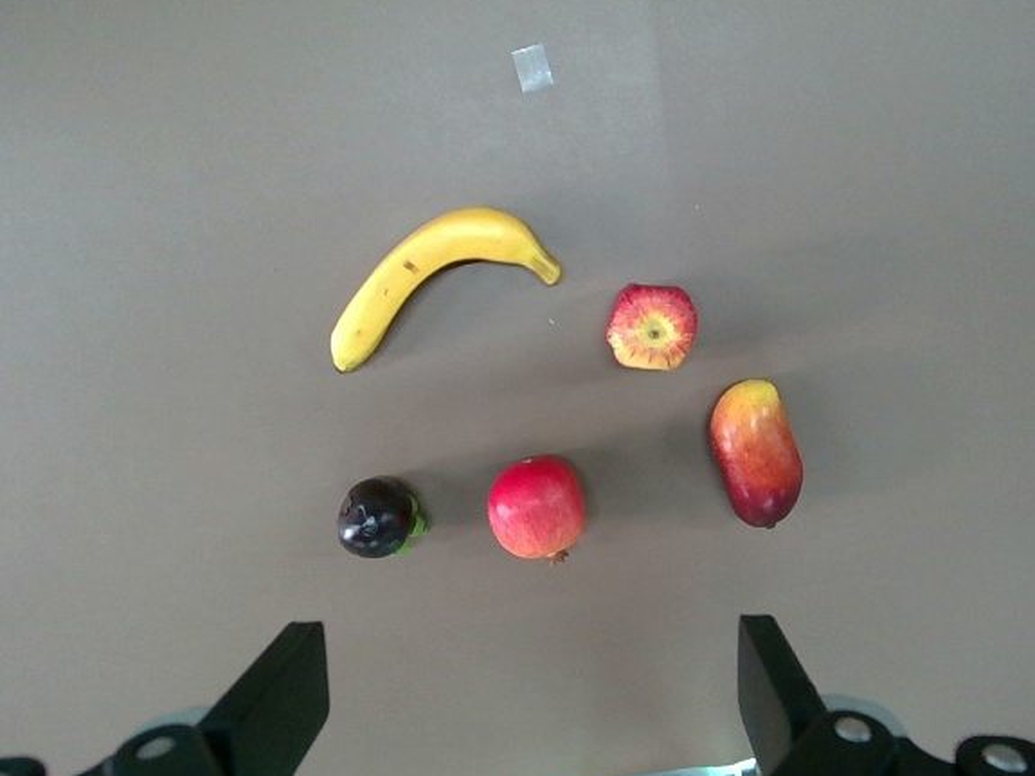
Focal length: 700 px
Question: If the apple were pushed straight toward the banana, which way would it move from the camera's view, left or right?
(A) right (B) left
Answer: B

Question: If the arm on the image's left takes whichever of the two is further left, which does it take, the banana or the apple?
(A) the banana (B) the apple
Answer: A

